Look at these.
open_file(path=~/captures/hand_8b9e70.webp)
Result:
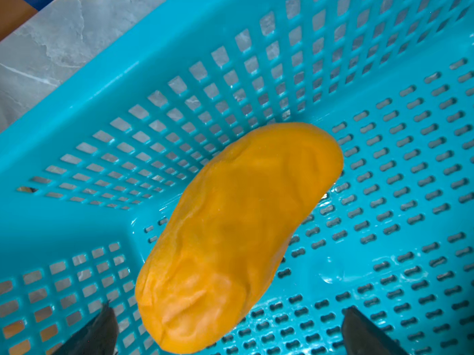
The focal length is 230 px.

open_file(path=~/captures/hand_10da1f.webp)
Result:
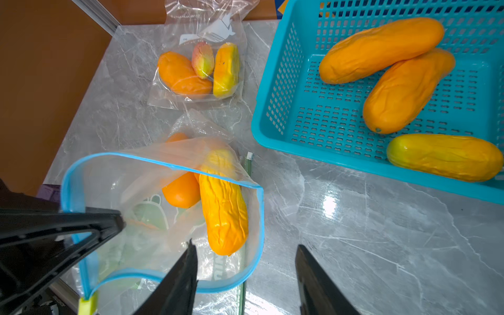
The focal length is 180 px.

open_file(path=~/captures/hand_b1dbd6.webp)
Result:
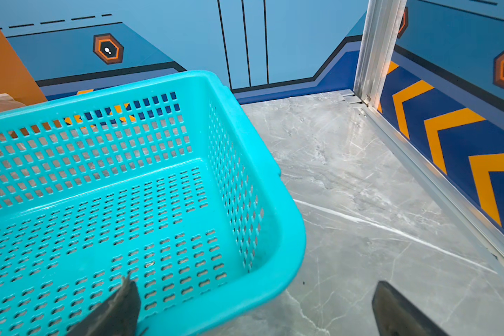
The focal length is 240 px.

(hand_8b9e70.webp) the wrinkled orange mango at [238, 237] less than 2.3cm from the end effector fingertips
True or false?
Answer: False
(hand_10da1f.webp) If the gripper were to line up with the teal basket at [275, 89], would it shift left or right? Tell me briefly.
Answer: Right.
